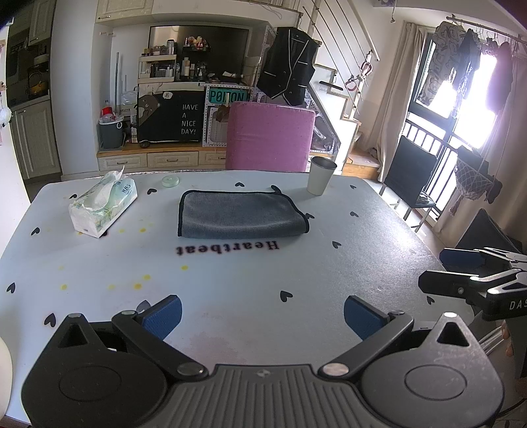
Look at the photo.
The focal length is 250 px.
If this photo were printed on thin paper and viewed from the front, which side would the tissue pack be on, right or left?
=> left
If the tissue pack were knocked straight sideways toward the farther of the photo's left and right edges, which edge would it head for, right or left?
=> right
